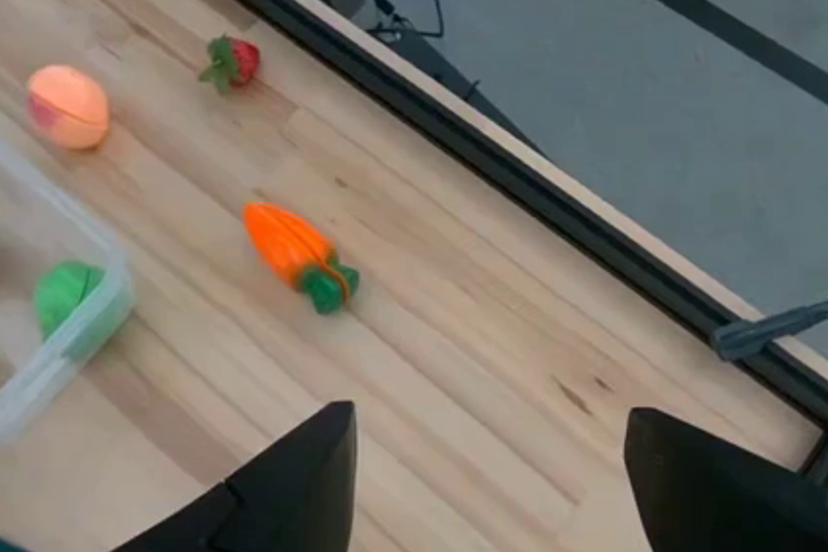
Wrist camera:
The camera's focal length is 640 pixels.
**How deep is the small strawberry at (x=235, y=55) relative to the fingertips, in the gripper's pointing direction? Measure in centimetres. Number only.**
39.2

**For pointing straight at the small strawberry at (x=235, y=55), is the needed shift up or down in the camera frame?**
up

**How far do I need to slide sideways to line up with the small strawberry at (x=235, y=55)? Measure in centimetres.**
left by 14.4

